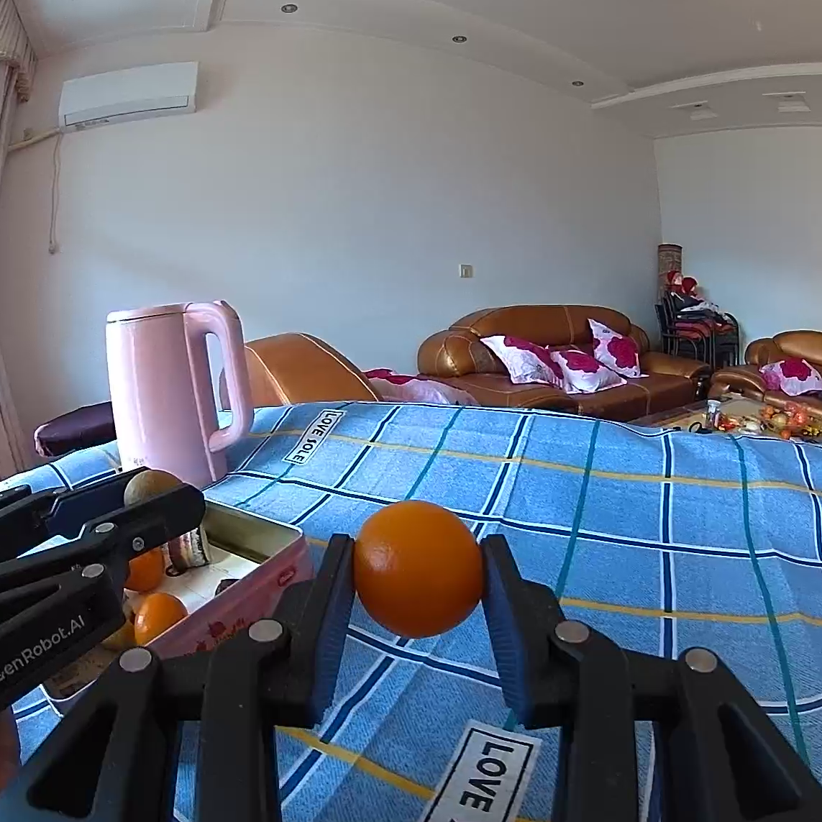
Q: The orange — how wide is it in reality?
[a] 3.4 centimetres [b] 6.0 centimetres
A: [a]
Q: Along the viewing direction, how far away is the orange?
[a] 18.9 centimetres [b] 10.4 centimetres
A: [b]
